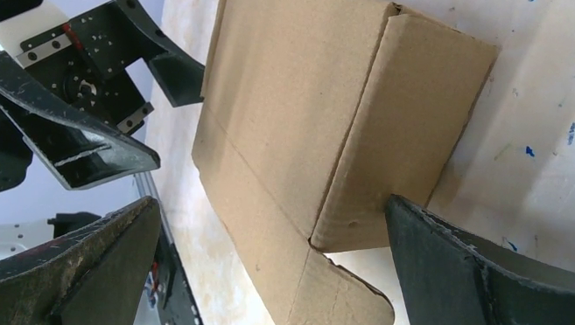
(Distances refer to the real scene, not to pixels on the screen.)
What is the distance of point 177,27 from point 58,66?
339mm

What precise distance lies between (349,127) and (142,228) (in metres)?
0.079

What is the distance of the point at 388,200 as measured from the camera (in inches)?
5.93

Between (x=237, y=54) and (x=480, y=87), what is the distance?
0.442ft

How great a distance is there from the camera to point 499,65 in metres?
0.142

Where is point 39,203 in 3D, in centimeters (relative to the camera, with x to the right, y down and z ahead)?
(-51.9, 8.5, 78.2)

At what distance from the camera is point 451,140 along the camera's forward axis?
15.2 centimetres

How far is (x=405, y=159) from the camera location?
0.477 feet

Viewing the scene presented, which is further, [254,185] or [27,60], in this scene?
[27,60]

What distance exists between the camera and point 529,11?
0.133 metres

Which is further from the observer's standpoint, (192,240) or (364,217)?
(192,240)

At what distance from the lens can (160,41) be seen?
11.89 inches

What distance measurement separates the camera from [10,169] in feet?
1.146

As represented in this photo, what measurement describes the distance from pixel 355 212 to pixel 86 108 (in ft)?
0.747

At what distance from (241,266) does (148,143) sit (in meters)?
0.484

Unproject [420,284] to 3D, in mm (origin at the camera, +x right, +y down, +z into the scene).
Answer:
(40, 37, 115)

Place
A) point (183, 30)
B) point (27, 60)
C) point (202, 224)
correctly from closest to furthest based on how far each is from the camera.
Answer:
point (27, 60), point (202, 224), point (183, 30)

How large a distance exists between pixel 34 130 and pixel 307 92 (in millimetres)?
194

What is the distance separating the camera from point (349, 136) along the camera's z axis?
133 mm

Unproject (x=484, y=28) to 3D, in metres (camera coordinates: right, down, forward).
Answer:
(0.077, -0.053, 0.147)

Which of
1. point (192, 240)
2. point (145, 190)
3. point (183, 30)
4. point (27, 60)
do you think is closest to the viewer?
point (27, 60)

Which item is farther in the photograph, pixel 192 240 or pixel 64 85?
pixel 192 240

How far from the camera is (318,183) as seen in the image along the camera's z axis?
0.480 feet
